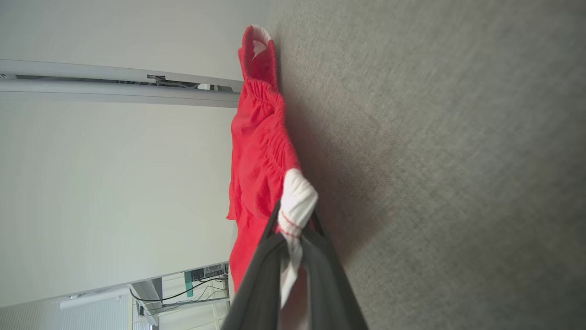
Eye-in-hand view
> What's the z-distance of the spot at <417, 121> from the camera?
a) 49 mm
b) 79 mm
b)
> which one closer to camera, the spot at <445, 235> or the spot at <135, 113>?
a) the spot at <445, 235>
b) the spot at <135, 113>
a)
> Can you tell how much farther the camera is from the spot at <146, 216> than from the spot at <371, 134>?
a) 2121 mm
b) 3767 mm
c) 672 mm
d) 1194 mm
c)
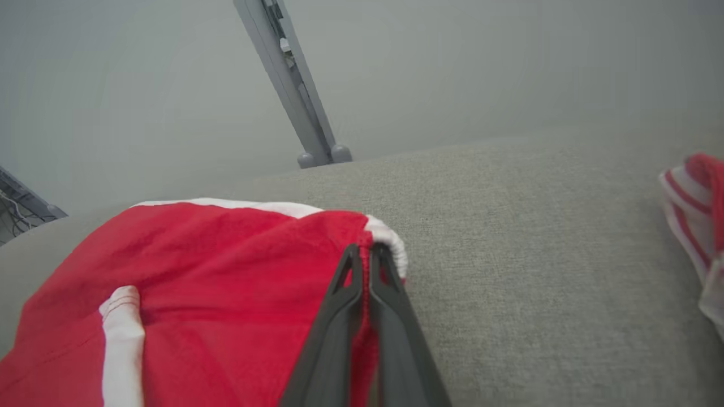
> What's the z-distance of the spot at <146, 346> from the camera?
a) 261 mm
b) 137 mm
b)
> which one closer to camera, the spot at <468, 346> or the spot at <217, 107>?
a) the spot at <468, 346>
b) the spot at <217, 107>
a)
> Can you tell how much farther the camera is from the spot at <201, 178> than from the spot at <357, 31>?
a) 1313 mm
b) 442 mm
c) 762 mm
d) 256 mm
d)
